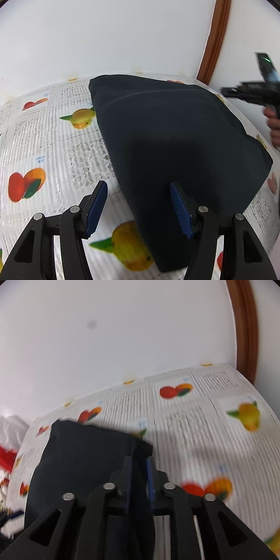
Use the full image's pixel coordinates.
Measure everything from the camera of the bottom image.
Which has the larger depth value, the spot at (222, 347) or the spot at (37, 427)? My answer is the spot at (37, 427).
For this image, is the camera closer to the spot at (219, 367) or not, when compared with the spot at (77, 381)? yes
Depth of the spot at (53, 415) from the viewer? A rough figure will do. Roughly 46 cm from the viewpoint.
If you measured straight from the spot at (77, 381) to the spot at (222, 347) with a ruler, what would you get? A rough figure will do. Around 49 cm.
What's the front-to-back distance from the spot at (136, 405) to the spot at (57, 393), relative to the camera? A rough figure will do. Something like 12 cm.
If I drew a straight line from the spot at (219, 367) to the spot at (37, 427), how long would it be? A rough figure will do. I'd say 74 cm.
